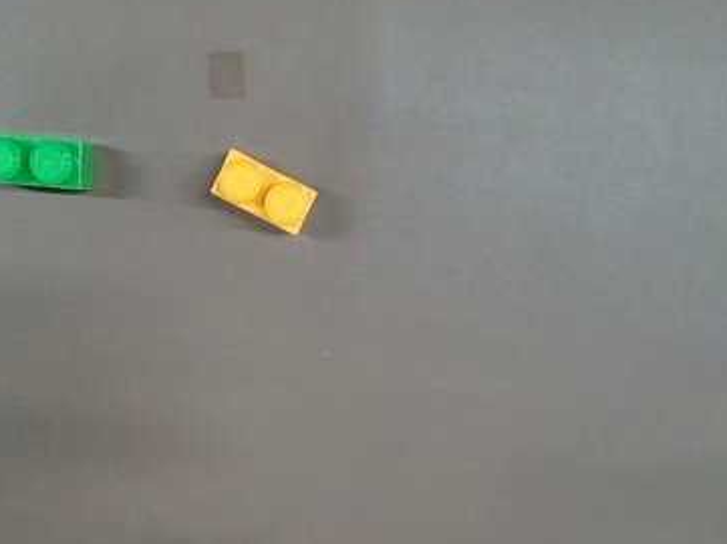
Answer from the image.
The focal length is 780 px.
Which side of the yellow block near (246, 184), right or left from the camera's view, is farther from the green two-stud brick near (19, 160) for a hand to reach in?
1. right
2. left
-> 1
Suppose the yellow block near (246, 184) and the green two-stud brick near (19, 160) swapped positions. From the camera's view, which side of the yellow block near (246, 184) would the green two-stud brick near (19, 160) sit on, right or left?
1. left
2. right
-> 2
